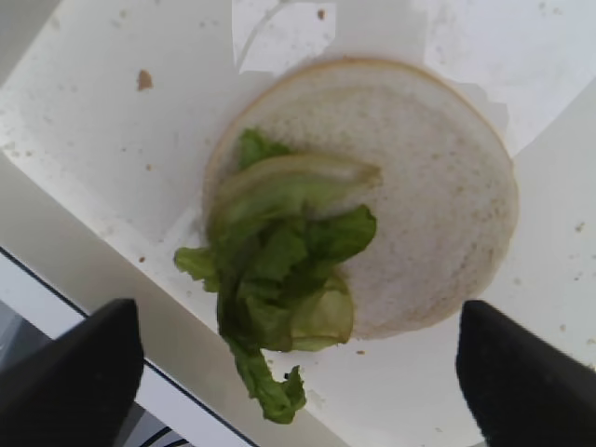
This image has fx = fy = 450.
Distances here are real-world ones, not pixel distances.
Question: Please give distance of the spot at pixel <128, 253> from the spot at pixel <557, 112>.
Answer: 0.16 m

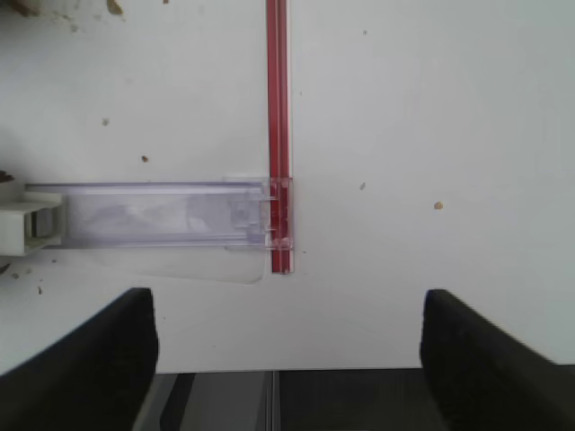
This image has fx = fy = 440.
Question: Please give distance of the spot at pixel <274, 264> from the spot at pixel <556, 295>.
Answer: 0.16 m

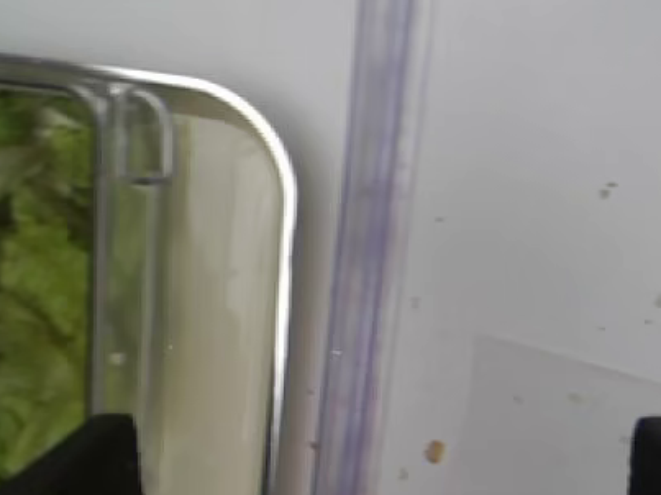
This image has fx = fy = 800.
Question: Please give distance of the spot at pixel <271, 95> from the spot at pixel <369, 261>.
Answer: 0.05 m

